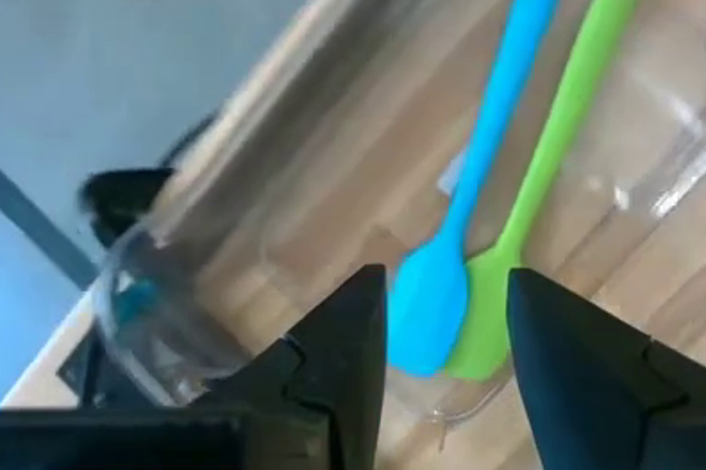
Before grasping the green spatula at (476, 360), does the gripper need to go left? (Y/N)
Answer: N
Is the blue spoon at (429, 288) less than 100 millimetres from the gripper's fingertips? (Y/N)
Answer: N
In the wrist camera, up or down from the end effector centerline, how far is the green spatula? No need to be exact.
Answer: down by 119 millimetres
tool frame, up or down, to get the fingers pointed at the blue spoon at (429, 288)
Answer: down
